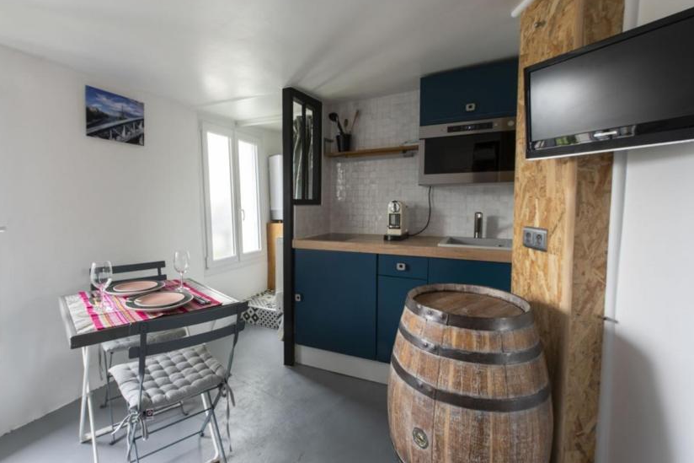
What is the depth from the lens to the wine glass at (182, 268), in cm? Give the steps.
Opposite edges: (181, 250), (181, 289)
Real size parallel to the image plane ≈ 24.1 cm
Apparent size = 289 - 250 = 39 px
Focal length ≈ 310 px
Depth = focal length · real size / apparent size = 310 · 24.1 / 39 = 191.6 cm
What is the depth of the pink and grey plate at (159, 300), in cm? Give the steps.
Opposite edges: (127, 305), (192, 297)
Real size parallel to the image plane ≈ 33.4 cm
Apparent size = √((192 - 127)² + (305 - 297)²) = 65 px
Depth = focal length · real size / apparent size = 310 · 33.4 / 65 = 159.3 cm
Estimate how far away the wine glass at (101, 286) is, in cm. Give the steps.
Opposite edges: (104, 261), (104, 311)
Real size parallel to the image plane ≈ 28.3 cm
Apparent size = 311 - 261 = 50 px
Depth = focal length · real size / apparent size = 310 · 28.3 / 50 = 175.5 cm
